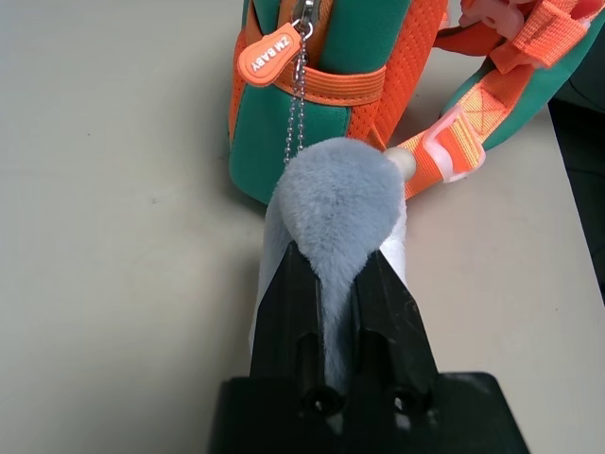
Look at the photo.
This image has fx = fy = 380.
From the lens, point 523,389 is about 17.8 centimetres away.
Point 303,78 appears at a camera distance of 16.8 centimetres.
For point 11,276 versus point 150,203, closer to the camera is point 11,276.
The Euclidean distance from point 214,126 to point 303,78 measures 11.0 centimetres.
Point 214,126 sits 25.9 centimetres from the camera.
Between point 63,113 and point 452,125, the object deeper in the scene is point 63,113.
